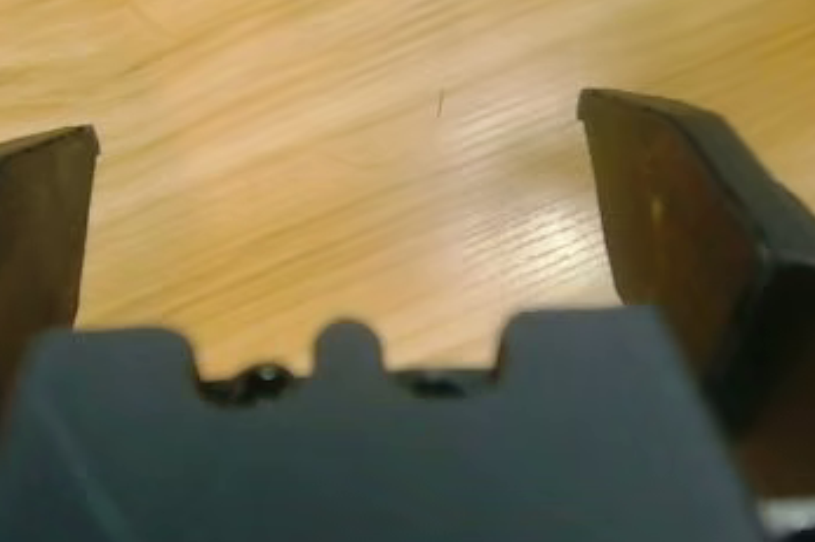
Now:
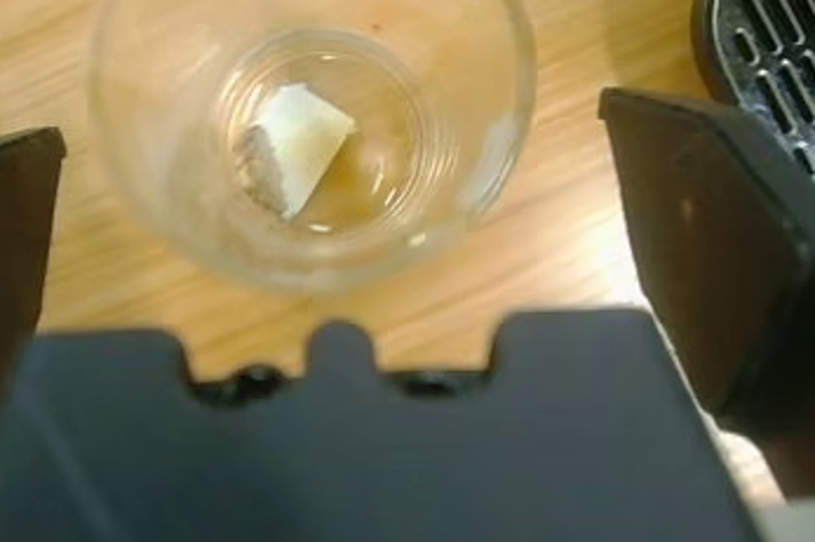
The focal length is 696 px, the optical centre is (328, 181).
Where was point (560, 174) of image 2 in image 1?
out of view
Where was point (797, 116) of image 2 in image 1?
out of view
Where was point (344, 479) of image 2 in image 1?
on the gripper
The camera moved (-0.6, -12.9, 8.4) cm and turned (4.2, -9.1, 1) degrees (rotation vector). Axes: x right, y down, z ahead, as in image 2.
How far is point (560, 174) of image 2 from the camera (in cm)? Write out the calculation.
Match in image 1: out of view, so can't triangulate
Estimated depth ≈ 19.1 cm
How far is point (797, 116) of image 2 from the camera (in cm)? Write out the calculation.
Match in image 1: out of view, so can't triangulate
Estimated depth ≈ 16.6 cm
